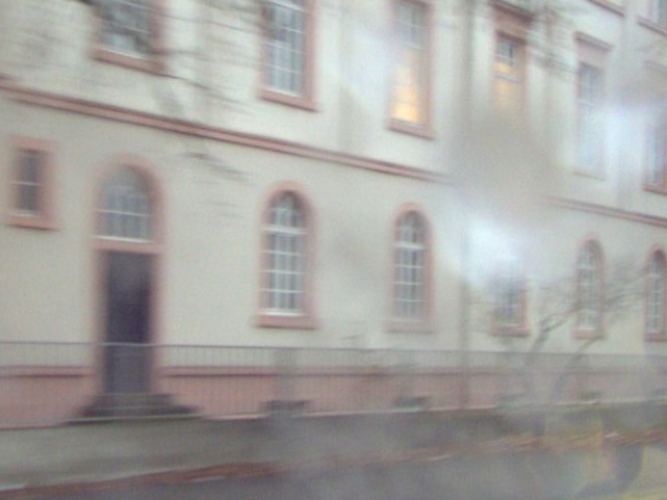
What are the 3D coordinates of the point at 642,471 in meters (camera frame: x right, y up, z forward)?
(3.73, -2.63, 13.24)

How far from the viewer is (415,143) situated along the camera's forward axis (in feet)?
69.5

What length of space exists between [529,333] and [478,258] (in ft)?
8.23

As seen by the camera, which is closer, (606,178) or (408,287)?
(408,287)

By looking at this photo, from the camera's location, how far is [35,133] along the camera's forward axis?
1439 cm

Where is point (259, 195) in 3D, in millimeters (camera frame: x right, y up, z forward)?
(-1287, 891, 17715)

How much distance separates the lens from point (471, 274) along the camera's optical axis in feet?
72.7

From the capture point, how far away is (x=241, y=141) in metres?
17.5

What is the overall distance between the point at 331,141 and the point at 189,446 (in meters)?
9.47

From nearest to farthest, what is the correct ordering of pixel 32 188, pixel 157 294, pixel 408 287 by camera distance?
pixel 32 188
pixel 157 294
pixel 408 287

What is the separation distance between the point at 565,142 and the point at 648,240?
455 centimetres

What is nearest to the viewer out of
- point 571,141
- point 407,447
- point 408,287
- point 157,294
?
point 407,447

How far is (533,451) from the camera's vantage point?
14612 millimetres

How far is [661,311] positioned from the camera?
2921 centimetres

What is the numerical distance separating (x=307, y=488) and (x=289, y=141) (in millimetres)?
8915

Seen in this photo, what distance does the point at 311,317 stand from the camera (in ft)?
60.5

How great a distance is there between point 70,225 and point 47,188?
0.61 meters

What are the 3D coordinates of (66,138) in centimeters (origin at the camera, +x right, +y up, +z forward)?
(-388, 158, 1479)

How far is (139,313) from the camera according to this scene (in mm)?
15850

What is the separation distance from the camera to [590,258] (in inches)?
1037

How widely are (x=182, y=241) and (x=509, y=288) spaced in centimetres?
959

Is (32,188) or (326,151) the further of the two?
(326,151)
